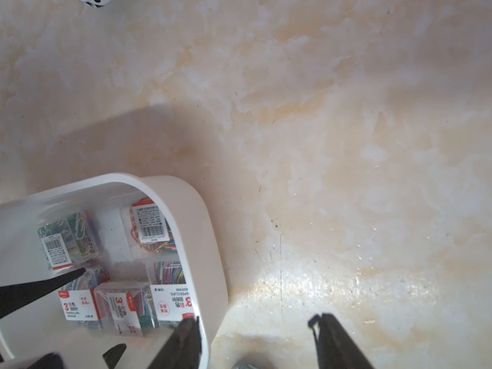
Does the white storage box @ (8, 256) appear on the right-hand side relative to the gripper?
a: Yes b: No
b
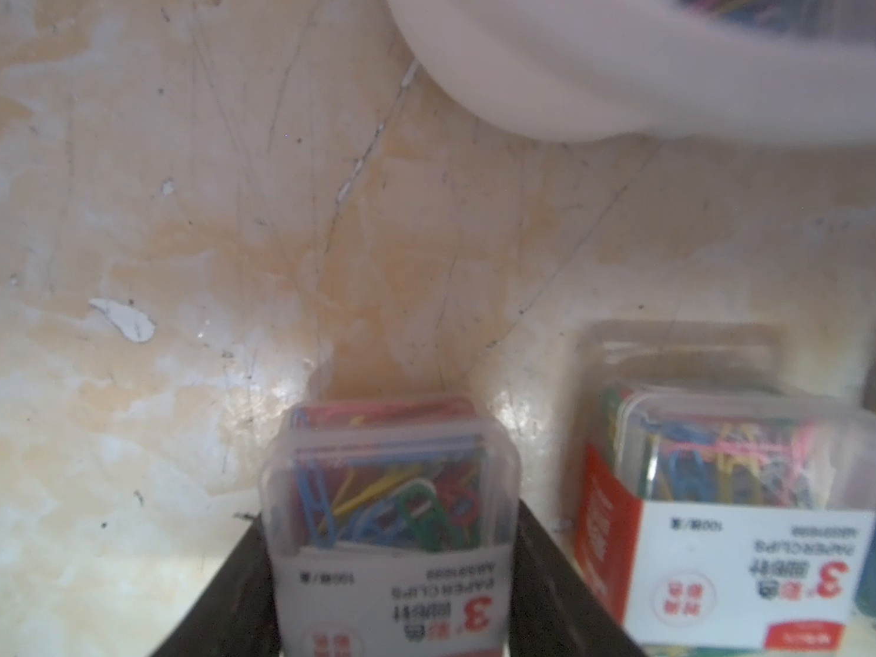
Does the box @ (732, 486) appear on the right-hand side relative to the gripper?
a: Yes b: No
a
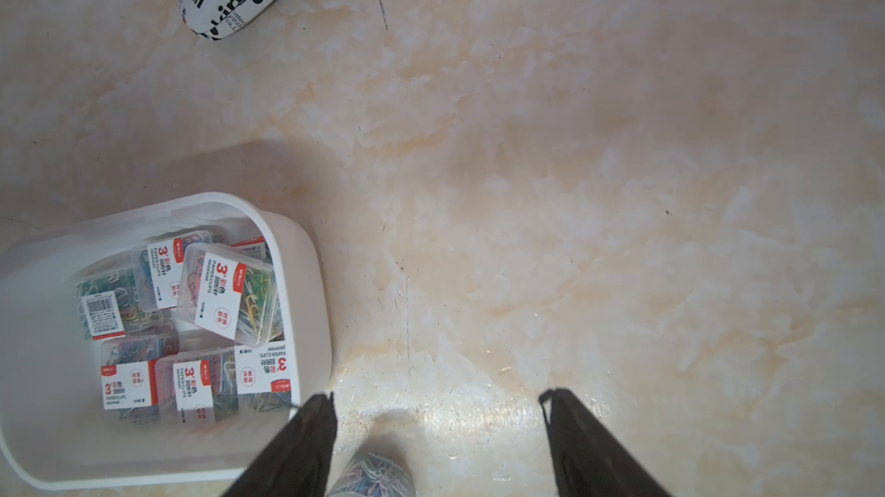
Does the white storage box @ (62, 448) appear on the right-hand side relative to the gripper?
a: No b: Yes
a
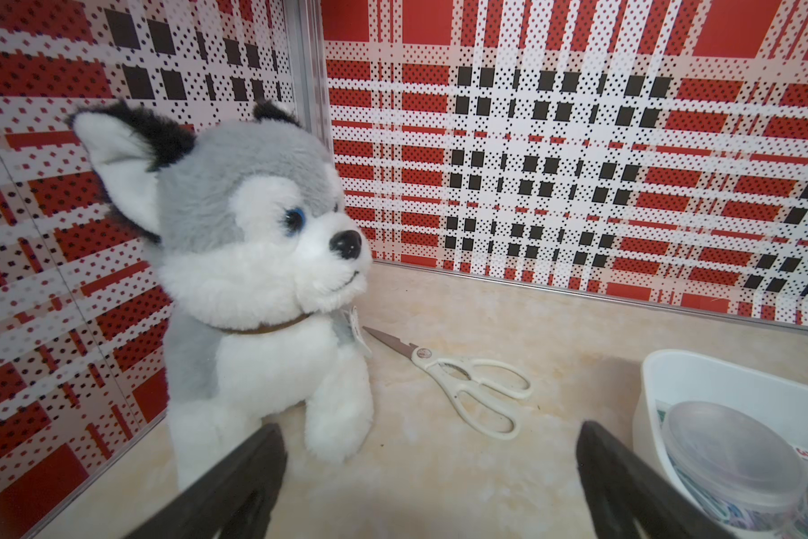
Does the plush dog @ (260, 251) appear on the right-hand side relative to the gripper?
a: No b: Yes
a
